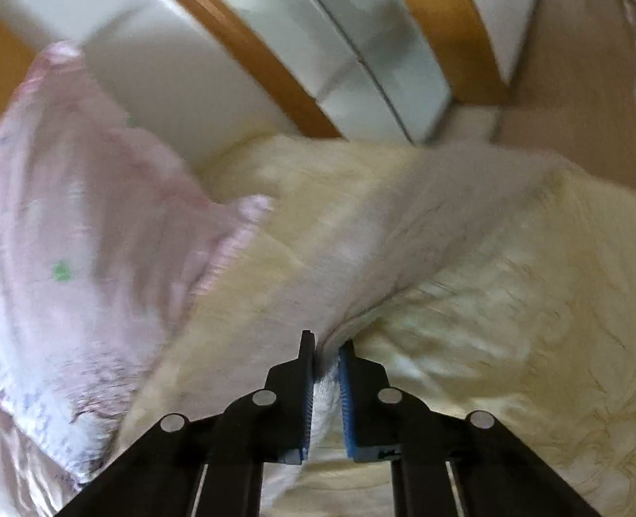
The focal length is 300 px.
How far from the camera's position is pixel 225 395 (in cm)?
18.7

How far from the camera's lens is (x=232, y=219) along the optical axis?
292 millimetres

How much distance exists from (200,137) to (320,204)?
0.28 metres

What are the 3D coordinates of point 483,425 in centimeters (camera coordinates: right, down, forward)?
(4.4, 4.4, 6.2)

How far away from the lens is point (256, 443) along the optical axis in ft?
0.21

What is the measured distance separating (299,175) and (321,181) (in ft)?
0.12

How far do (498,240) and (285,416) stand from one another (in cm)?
12.5

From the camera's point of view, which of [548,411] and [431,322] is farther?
[431,322]

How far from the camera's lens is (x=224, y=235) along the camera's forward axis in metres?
0.28

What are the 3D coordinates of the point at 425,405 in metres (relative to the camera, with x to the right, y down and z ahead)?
(0.030, 0.041, 0.074)

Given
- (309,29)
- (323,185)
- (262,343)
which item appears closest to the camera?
(262,343)

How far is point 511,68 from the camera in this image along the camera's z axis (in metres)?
1.06

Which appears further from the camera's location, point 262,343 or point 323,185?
point 323,185

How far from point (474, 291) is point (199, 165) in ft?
1.33

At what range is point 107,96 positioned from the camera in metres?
0.25

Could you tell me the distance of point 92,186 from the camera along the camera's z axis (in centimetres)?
21.3

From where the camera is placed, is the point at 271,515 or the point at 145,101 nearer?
the point at 271,515

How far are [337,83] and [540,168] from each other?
954 millimetres

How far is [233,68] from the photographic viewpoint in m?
0.40

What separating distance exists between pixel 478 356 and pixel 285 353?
4.41 inches

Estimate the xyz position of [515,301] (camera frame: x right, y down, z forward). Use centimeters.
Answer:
(8.6, 1.9, 10.9)

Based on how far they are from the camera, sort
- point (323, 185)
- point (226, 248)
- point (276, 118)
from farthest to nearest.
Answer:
point (276, 118)
point (226, 248)
point (323, 185)

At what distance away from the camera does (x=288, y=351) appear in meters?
0.17
